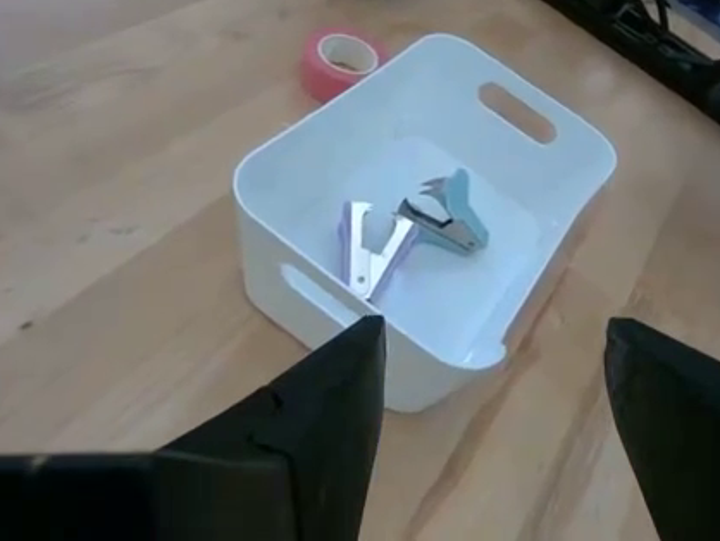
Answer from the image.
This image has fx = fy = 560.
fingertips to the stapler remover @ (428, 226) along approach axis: 218 mm
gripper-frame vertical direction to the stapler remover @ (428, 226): down
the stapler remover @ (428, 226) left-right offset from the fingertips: 18 mm left
